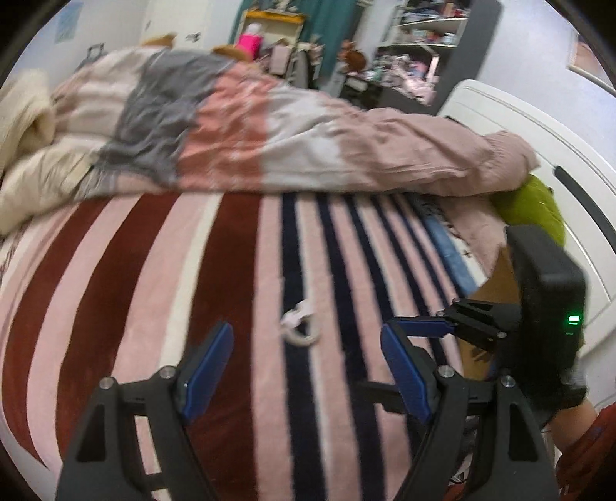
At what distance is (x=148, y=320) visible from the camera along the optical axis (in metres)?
0.21

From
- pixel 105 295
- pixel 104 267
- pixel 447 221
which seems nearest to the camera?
pixel 105 295

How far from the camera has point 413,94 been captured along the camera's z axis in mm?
1143

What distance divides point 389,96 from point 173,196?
1349 millimetres

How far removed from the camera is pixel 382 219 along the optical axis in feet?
1.60

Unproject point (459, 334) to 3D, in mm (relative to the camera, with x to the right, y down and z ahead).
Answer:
(130, 63, 164)

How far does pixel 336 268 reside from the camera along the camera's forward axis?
0.35 meters

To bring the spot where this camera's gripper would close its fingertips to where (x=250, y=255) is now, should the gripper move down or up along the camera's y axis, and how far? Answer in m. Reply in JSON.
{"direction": "up", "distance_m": 0.042}

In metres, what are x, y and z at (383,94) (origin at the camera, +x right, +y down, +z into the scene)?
(0.449, -0.978, 1.093)

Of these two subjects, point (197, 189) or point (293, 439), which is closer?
point (293, 439)

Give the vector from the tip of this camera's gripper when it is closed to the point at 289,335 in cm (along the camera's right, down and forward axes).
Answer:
(-2.0, 4.9, 12.3)

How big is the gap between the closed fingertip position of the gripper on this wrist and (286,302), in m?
0.15

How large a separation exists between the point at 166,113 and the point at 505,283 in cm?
62.9

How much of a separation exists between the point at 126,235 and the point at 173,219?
0.08m

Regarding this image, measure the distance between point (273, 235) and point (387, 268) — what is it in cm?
19.4

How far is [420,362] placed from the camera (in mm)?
83

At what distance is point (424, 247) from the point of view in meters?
0.46

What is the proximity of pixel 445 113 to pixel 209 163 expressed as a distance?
1.44 m

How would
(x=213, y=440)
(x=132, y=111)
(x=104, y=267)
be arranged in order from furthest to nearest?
(x=132, y=111) → (x=104, y=267) → (x=213, y=440)

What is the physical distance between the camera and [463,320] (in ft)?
0.53

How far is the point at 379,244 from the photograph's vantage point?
0.42m

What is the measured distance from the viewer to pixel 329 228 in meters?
0.41

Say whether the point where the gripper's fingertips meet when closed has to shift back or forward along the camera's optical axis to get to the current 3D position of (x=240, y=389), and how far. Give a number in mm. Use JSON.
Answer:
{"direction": "forward", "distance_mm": 67}

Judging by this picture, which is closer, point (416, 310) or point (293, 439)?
point (293, 439)

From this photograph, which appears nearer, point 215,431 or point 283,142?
point 215,431

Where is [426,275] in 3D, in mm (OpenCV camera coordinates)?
(221, 27, 401)

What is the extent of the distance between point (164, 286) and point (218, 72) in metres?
0.49
